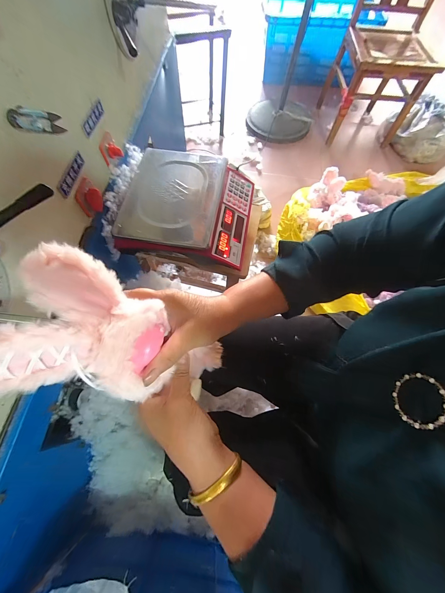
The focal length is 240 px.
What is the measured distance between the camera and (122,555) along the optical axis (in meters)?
0.573

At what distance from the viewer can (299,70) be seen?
158.2 cm

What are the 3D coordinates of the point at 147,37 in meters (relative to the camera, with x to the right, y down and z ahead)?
(-0.283, -0.980, 0.893)

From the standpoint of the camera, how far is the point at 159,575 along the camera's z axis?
0.506 meters

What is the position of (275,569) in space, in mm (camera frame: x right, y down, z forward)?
(45, 229, 198)

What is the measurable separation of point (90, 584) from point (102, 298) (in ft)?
1.607

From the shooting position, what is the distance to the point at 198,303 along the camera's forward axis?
25.7cm

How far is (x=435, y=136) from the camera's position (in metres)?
1.344

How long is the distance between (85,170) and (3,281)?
29.9 cm

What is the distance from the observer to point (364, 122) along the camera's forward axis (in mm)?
1597

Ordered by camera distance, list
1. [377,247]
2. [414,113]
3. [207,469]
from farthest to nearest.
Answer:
[414,113], [377,247], [207,469]

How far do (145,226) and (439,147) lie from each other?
1796mm

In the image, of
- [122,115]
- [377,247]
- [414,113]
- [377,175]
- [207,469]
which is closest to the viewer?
[207,469]

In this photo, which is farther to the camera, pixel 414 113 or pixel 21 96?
pixel 414 113

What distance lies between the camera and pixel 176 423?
0.237 meters

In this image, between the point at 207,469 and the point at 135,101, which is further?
the point at 135,101

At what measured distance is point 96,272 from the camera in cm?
21.4

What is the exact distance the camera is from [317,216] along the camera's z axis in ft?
3.604

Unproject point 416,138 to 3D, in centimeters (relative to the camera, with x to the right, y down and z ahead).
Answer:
(113.4, -92.7, 137.8)

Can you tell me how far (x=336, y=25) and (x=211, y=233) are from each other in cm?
183.8

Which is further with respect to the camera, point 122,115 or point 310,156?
point 310,156

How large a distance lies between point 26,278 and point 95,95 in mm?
505

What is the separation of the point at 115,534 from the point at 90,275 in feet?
2.616
